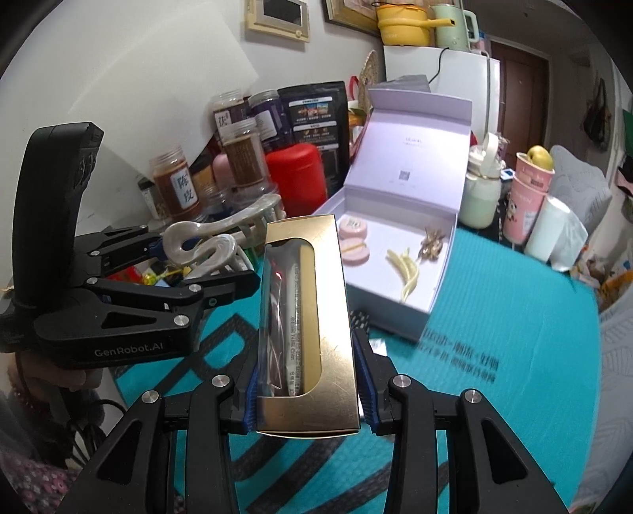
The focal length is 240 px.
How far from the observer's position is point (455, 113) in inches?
14.01

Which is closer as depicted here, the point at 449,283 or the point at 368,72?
the point at 449,283

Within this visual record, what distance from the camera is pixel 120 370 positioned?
273 millimetres

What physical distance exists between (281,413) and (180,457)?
23.7 centimetres

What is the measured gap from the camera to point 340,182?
505 mm

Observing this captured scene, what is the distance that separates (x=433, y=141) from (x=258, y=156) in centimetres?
32.9

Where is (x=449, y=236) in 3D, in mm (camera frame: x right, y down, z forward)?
(245, -60, 382)

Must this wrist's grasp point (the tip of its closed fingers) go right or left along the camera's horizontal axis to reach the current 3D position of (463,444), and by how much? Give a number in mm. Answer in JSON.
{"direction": "right", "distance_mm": 44}

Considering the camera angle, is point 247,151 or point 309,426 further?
point 247,151

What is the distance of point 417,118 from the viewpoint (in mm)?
405

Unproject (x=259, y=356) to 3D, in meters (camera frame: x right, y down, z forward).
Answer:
(-0.021, 0.034, 0.090)

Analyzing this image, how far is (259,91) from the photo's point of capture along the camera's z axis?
0.474m

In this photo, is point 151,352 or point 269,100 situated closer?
point 151,352

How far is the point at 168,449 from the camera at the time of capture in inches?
2.02

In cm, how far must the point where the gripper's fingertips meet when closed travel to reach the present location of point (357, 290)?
15.6

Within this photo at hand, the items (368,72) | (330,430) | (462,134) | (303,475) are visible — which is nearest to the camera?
(330,430)

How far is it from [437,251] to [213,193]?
38.2cm

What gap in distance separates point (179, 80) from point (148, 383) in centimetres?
48.1

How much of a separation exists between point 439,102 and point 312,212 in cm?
35.5

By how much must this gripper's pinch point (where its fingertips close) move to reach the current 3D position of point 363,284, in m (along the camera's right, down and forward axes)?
(0.073, -0.016, 0.216)

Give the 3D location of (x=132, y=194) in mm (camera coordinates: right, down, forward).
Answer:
(-327, -138, 342)

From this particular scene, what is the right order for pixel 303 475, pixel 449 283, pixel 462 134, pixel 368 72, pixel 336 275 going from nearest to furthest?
pixel 336 275
pixel 303 475
pixel 449 283
pixel 462 134
pixel 368 72

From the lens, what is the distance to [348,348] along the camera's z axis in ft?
0.284

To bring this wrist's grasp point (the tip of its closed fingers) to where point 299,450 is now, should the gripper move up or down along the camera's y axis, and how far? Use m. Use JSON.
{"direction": "down", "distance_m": 0.146}

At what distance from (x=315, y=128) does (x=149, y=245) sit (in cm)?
40.4

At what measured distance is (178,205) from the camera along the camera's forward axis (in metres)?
0.327

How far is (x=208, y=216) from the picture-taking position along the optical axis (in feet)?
1.241
